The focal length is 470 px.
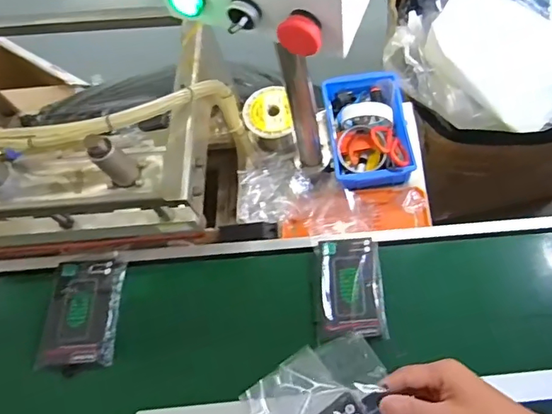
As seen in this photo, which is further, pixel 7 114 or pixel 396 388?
pixel 7 114

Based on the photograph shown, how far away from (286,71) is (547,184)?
3.743 ft

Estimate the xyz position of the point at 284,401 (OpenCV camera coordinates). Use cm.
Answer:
(1.0, 16.7, 43.1)

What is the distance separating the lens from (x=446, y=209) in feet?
5.423

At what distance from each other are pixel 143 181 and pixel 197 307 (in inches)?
8.38

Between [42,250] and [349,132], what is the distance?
0.476m

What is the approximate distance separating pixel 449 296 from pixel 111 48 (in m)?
1.491

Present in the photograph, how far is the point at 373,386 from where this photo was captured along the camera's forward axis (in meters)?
0.426

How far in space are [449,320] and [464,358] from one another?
9.2cm

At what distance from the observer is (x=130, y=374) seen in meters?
0.647

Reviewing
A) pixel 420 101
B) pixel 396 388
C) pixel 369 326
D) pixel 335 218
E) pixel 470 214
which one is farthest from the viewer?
pixel 470 214

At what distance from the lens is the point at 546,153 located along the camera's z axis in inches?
50.51

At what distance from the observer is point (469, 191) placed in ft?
5.086

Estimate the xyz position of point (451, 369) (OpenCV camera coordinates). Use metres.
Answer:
(0.160, 0.147, 0.421)

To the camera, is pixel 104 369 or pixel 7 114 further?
pixel 7 114

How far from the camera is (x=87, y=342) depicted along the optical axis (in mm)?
660

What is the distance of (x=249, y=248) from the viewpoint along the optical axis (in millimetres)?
703

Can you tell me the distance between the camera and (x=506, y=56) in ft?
3.034

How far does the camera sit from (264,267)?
26.93 inches

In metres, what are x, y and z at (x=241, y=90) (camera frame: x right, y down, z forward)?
(-0.076, -0.275, 1.107)

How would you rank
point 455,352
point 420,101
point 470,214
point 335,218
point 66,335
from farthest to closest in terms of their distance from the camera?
point 470,214, point 455,352, point 420,101, point 335,218, point 66,335

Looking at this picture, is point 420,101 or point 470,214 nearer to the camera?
point 420,101

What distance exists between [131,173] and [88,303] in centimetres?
23.7
